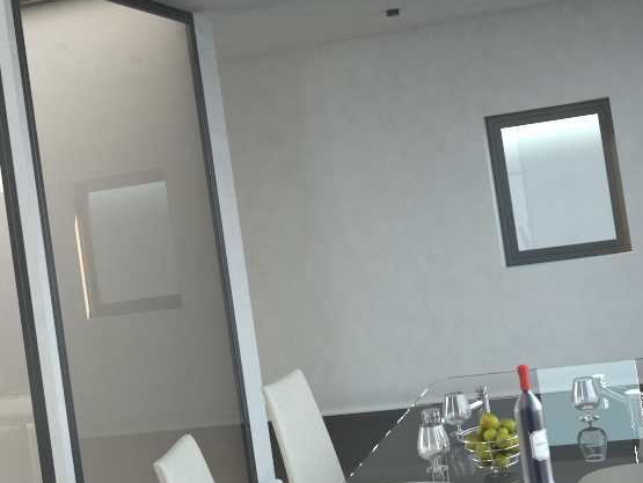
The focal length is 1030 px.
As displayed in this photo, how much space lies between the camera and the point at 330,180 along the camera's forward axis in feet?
24.8

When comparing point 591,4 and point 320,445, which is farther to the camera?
point 591,4

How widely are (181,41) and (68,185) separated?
1507 millimetres

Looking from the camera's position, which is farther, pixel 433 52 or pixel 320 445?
pixel 433 52

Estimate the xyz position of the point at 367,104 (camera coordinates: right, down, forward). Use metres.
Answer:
(0.34, -0.99, 7.42)

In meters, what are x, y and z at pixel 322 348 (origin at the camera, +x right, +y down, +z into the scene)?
(0.01, 0.78, 7.68)

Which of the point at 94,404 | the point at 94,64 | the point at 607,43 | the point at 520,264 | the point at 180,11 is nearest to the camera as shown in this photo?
the point at 94,404

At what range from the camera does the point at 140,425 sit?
4.63m

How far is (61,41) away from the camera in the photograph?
14.3 ft

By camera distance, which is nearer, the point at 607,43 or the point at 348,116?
the point at 607,43

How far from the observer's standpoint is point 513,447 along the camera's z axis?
291 centimetres

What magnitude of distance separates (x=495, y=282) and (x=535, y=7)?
1.95 metres

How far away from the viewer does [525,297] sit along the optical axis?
720 cm

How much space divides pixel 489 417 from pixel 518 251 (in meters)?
4.56

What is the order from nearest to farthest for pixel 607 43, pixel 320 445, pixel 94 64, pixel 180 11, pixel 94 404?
pixel 320 445 → pixel 94 404 → pixel 94 64 → pixel 180 11 → pixel 607 43

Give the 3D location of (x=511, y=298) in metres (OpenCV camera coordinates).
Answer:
(1.34, 0.40, 7.23)

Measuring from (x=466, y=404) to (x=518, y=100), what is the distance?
13.4 ft

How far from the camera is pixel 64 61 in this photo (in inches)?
171

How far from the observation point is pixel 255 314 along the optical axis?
7.81 m

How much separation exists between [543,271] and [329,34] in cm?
223

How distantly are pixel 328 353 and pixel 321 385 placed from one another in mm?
239

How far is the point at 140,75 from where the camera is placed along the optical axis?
5009mm

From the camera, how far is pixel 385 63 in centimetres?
736
